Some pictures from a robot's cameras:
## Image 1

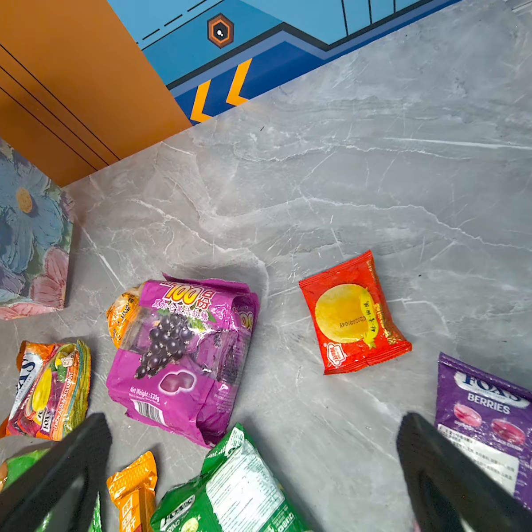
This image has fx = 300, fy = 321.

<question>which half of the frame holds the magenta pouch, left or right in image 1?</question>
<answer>Left.</answer>
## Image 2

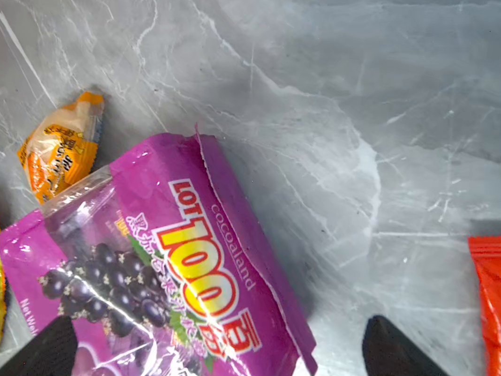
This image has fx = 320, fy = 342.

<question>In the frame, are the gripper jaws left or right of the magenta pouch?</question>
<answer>Right.</answer>
